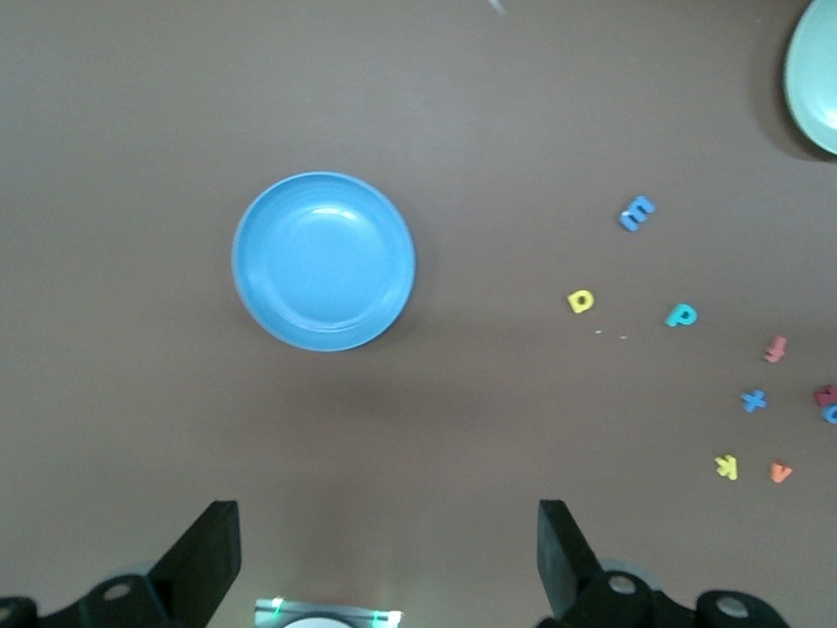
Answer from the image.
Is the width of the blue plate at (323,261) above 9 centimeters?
yes
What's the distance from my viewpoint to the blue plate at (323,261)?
I'd say 22.5 inches.
